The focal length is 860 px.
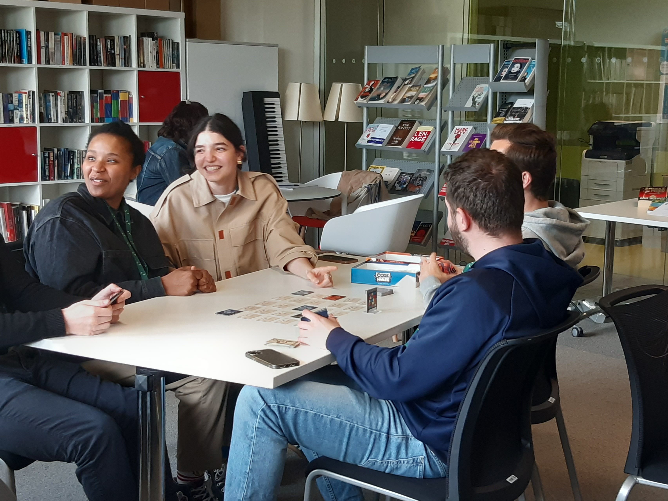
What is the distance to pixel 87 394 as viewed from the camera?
2.59m

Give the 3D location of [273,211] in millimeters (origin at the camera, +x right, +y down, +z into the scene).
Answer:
(-242, -159, 3492)

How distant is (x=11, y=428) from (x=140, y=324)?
42 cm

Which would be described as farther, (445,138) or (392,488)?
(445,138)

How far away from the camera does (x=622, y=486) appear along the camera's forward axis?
221cm

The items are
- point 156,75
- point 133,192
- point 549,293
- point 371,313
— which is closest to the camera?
point 549,293

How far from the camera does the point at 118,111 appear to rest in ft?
22.2

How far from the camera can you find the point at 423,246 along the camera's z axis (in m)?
7.32

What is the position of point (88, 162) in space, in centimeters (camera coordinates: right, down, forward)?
(-83, -30, 294)

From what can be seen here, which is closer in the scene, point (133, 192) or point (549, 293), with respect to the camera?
point (549, 293)

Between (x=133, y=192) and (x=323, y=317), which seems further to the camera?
(x=133, y=192)

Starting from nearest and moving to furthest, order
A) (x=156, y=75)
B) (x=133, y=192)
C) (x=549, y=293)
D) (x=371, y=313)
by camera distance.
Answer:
(x=549, y=293)
(x=371, y=313)
(x=133, y=192)
(x=156, y=75)

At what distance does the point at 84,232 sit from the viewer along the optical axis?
2.81 m

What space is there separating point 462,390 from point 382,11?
20.5 feet

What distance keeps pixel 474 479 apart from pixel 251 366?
60 cm

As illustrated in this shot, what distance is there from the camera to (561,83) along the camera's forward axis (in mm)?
6395

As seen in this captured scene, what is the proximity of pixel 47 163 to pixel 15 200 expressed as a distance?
39 centimetres

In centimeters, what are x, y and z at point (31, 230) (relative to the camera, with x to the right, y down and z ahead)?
(-98, -6, 284)

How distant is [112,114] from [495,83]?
2927 mm

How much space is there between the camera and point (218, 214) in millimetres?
3399

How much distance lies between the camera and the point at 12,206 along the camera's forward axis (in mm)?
6231

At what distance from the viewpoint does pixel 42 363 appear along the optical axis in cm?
264

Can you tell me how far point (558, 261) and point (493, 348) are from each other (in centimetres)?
38
